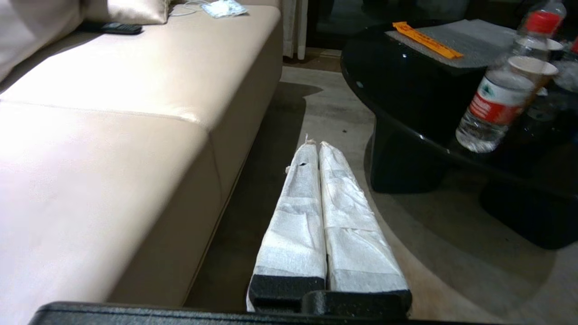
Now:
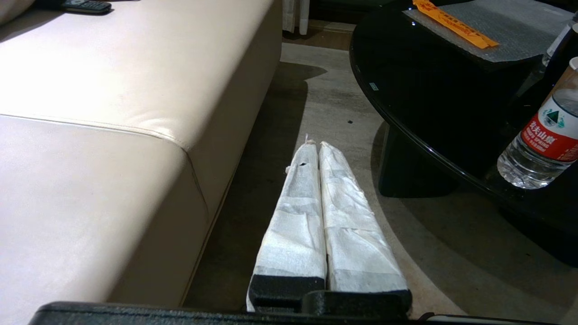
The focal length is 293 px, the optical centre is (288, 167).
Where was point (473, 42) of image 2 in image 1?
[442, 53]
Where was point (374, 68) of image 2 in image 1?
[360, 72]
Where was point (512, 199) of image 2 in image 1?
[467, 158]
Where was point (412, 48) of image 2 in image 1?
[392, 58]
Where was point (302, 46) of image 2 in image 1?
[300, 69]
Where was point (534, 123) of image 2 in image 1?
[476, 96]
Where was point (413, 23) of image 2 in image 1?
[393, 40]
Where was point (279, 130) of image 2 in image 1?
[281, 138]
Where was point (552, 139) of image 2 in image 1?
[488, 105]
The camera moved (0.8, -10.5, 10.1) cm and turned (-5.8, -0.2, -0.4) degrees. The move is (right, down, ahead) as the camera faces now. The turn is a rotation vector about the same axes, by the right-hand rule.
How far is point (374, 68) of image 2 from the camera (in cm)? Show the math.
In image 1: (360, 72)
Lens distortion: small
Without the rotation = (360, 72) rotated by (5.8, 0.2, 0.4) degrees = (365, 38)
Disparity in y = 38 - 68 = -30 px
Pixels from centre = 38 - 167 = -129 px
Depth = (focal length * move down - pixels from centre * move ahead) / disparity = (293 * (-10.5) - (-129) * 10.1) / (-30) = (-3076.5 - (-1302.9)) / (-30) = -1773.6 / (-30) = 59.1 cm
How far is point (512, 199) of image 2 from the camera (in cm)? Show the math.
In image 1: (467, 158)
Lens distortion: small
Without the rotation = (467, 158) rotated by (5.8, 0.2, 0.4) degrees = (470, 129)
Disparity in y = 129 - 199 = -70 px
Pixels from centre = 129 - 167 = -38 px
Depth = (focal length * move down - pixels from centre * move ahead) / disparity = (293 * (-10.5) - (-38) * 10.1) / (-70) = (-3076.5 - (-383.8)) / (-70) = -2692.7 / (-70) = 38.5 cm
